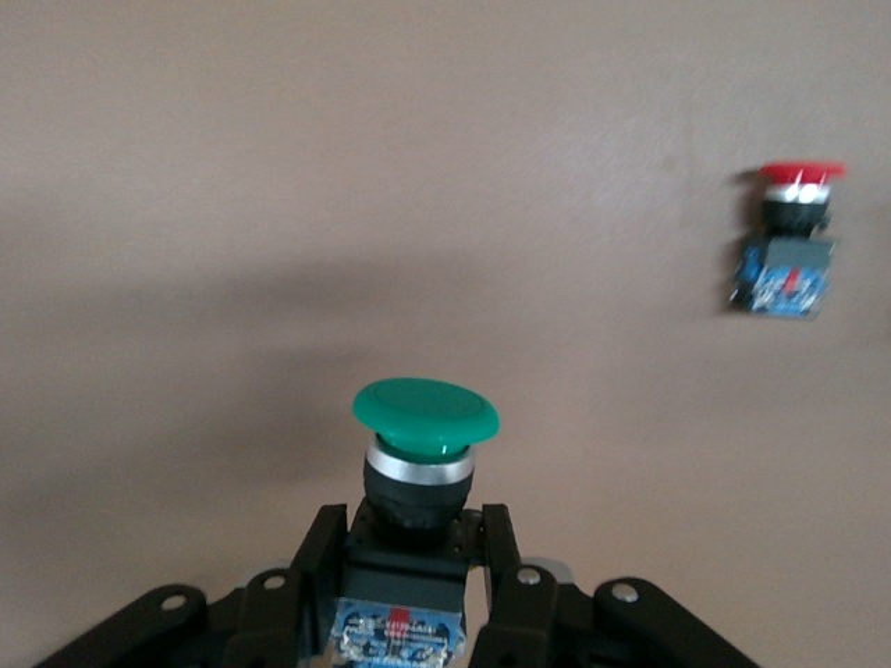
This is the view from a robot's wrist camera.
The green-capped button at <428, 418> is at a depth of 130mm.
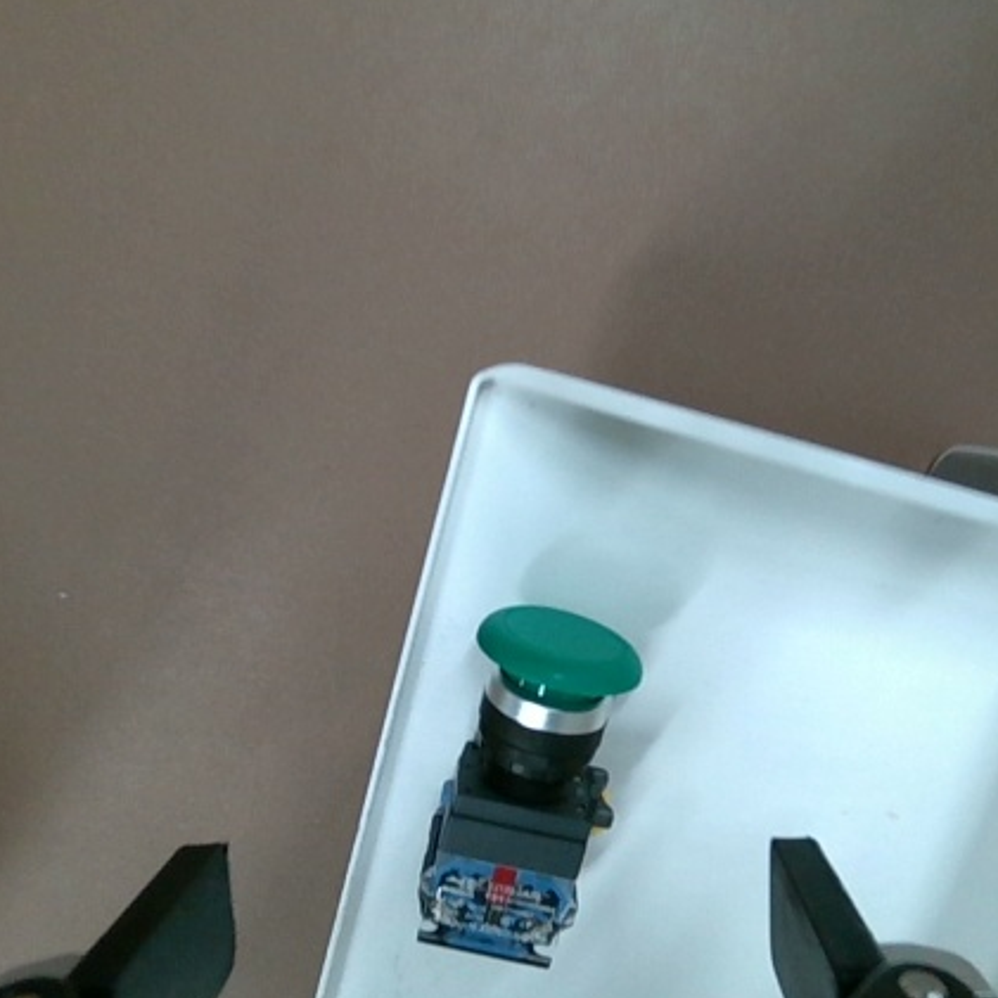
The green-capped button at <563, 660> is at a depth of 199mm.
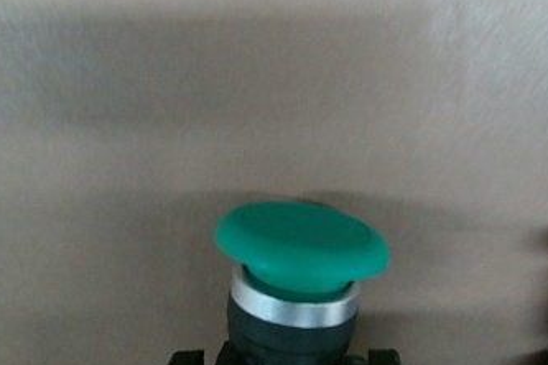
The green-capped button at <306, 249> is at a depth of 130mm.
